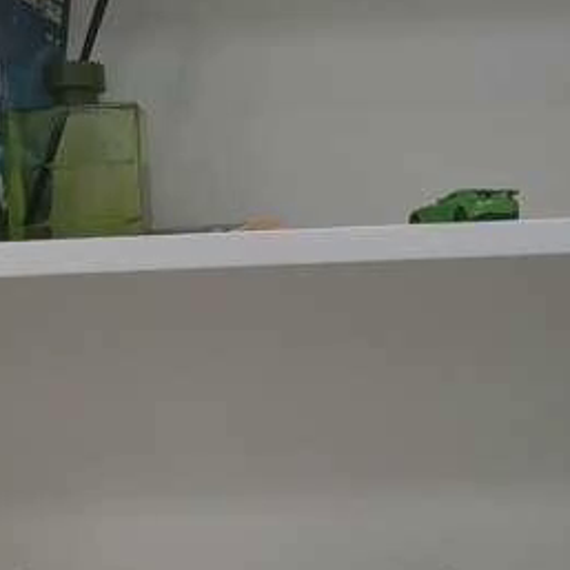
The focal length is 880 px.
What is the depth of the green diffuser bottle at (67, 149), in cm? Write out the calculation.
Actual size: about 9.0 cm
Opposite edges: (5, 152), (143, 147)
Apparent size = sqrt((143 - 5)^2 + (152 - 147)^2) = 138 px
Depth = focal length * actual size / apparent size = 880 * 9.0 / 138 = 57.4 cm
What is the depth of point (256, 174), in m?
0.69
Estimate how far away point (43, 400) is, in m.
0.72
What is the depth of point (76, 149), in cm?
56.6
